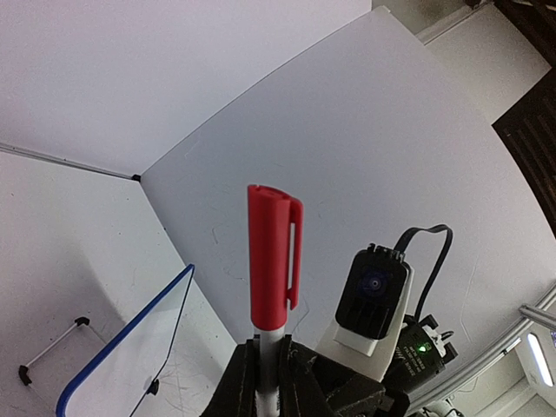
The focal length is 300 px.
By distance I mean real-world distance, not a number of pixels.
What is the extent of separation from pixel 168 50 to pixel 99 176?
36.0 cm

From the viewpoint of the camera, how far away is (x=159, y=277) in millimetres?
652

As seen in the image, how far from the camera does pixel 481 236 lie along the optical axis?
0.671 metres

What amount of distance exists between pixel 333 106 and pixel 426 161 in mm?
299

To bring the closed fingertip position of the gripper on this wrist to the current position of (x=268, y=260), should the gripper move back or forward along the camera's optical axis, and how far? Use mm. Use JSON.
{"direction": "back", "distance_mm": 18}

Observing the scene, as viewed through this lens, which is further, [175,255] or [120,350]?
[175,255]

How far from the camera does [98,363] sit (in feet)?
0.584

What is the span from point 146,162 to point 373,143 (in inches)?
26.26

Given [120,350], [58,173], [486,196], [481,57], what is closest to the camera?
[120,350]

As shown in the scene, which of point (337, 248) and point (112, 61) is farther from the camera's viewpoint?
point (337, 248)

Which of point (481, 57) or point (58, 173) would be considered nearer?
point (58, 173)

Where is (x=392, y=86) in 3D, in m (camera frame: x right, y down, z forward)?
(0.348, -0.334, 0.756)

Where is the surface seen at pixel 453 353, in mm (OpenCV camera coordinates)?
(299, 245, 377)

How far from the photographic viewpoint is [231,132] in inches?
33.27

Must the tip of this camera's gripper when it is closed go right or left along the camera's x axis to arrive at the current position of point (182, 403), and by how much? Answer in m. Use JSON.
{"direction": "left", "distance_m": 0.162}

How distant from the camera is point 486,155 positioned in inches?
26.77

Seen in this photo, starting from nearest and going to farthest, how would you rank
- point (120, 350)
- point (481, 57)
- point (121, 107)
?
point (120, 350) < point (121, 107) < point (481, 57)

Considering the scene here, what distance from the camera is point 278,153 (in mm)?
811

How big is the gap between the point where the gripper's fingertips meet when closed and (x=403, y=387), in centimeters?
18.5

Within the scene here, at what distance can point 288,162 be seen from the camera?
803 millimetres

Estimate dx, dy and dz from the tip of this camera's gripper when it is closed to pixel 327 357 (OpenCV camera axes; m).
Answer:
(0.039, 0.054, 0.088)

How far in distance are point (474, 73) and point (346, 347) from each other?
6.355ft

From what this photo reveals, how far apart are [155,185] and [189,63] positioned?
0.416 meters

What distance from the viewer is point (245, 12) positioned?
0.553m

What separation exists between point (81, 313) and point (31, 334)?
107 mm

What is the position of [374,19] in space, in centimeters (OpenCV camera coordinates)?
(33.3, -58.7, 78.2)

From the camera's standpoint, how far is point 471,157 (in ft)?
2.268
